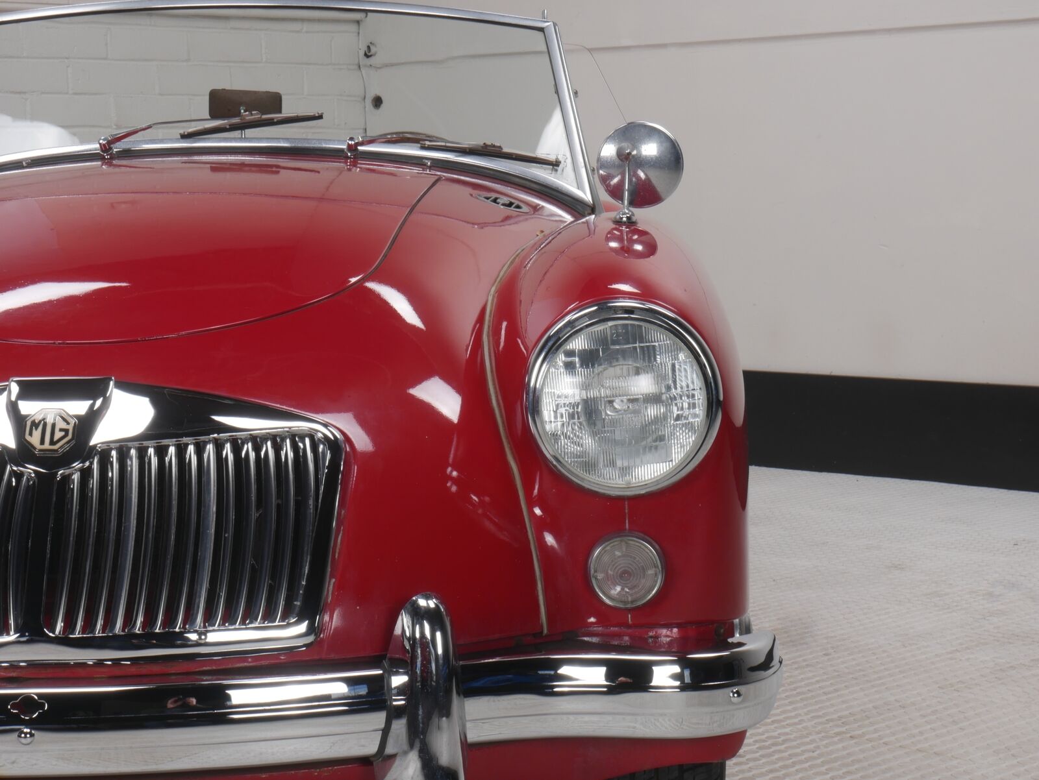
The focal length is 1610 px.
In camera coordinates, the headlight lens near (623, 397) has a depth of 1.53 meters.
In camera coordinates, the windshield wiper arm near (208, 128) has a depth of 2.16 meters.
In camera coordinates, the turn signal lens near (626, 570) has a depth of 1.55 meters.
distance from the headlight lens near (623, 397) to the turn signal lens near (626, 570) is roughly 0.17 meters
The span of the headlight lens near (623, 397) from edge to edge is 0.19 meters.
